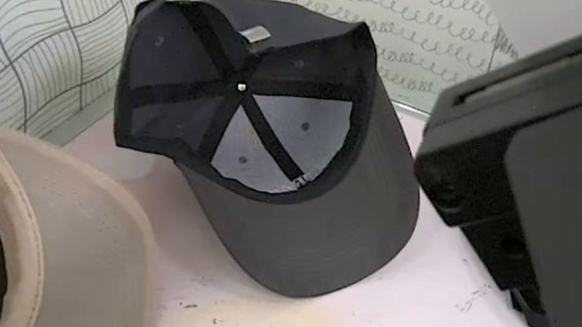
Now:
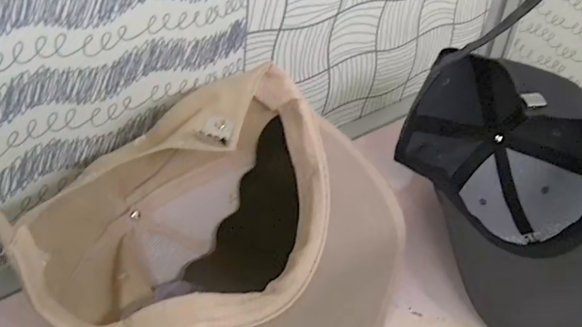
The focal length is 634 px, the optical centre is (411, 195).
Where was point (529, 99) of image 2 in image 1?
[251, 34]
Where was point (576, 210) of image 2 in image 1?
[339, 136]
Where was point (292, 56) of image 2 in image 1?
out of view
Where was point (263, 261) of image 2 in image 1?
out of view
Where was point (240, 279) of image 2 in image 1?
out of view
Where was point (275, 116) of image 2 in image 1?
out of view
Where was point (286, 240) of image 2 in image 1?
out of view
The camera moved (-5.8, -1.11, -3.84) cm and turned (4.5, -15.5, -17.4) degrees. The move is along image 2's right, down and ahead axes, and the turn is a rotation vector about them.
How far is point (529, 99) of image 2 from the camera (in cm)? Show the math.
Match in image 1: (251, 34)
Lens distortion: small, but non-square pixels can throw off triangulation
Estimated depth: about 55.7 cm
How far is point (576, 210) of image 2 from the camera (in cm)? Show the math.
Match in image 1: (339, 136)
Lens distortion: small
Without the rotation = (339, 136) rotated by (-4.5, 15.5, 17.4) degrees = (523, 192)
Parallax in x = 523 - 576 = -53 px
Pixels from centre = 523 - 411 = 112 px
Depth = (focal length * move right - pixels from centre * move ahead) / parallax = (634 * (-5.8) - 112 * (-3.84)) / (-53) = (-3677.2 - (-430.08)) / (-53) = -3247.12 / (-53) = 61.3 cm
